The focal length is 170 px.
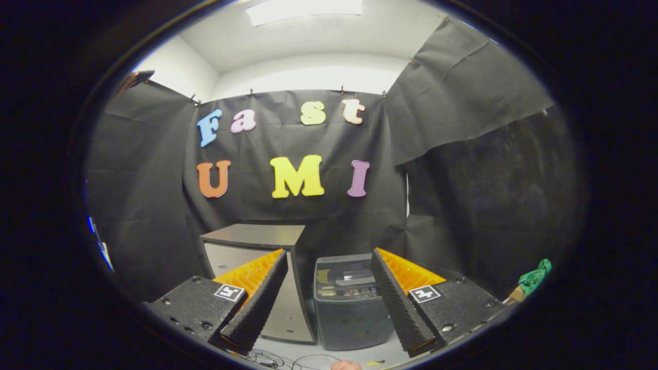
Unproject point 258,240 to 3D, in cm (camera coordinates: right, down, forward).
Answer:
(-25.3, 20.4, 48.8)

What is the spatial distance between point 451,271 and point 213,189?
60.59 inches

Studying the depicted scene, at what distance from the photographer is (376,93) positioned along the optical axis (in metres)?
1.056

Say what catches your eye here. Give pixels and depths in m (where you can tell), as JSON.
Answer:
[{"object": "grey cabinet", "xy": [254, 246], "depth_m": 0.453}, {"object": "washing machine", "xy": [349, 309], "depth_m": 0.441}, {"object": "clothes", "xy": [535, 275]}, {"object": "ceiling light", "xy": [303, 7]}, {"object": "pale floor", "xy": [329, 357]}]

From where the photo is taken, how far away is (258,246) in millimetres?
450

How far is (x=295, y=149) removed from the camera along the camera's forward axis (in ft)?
3.173

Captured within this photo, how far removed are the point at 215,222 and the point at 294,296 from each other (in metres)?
0.798

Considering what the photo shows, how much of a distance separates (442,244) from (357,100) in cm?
121.1

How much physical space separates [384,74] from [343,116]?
73.4 centimetres

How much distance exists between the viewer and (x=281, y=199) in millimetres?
963

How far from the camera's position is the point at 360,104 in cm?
103.7

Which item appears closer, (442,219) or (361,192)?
(442,219)

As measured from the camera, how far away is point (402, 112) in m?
0.941

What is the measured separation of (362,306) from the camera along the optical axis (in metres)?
0.441

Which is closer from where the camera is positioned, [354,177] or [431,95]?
[431,95]

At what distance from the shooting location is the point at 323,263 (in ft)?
2.421

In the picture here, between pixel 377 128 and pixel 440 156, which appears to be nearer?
pixel 440 156

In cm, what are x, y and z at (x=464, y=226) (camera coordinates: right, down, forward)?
(63.4, 21.4, 58.8)
